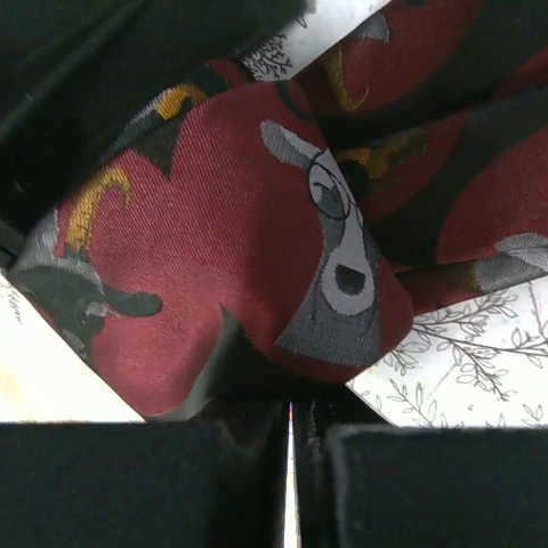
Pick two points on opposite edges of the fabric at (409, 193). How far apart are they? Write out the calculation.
Real size ≈ 6.7 cm
Edges: (355, 31), (446, 304)
Size in pixels = sqrt((446 - 355)^2 + (304 - 31)^2) = 288 px
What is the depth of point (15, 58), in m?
0.085
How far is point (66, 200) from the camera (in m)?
0.089
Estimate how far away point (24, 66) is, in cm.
8.6
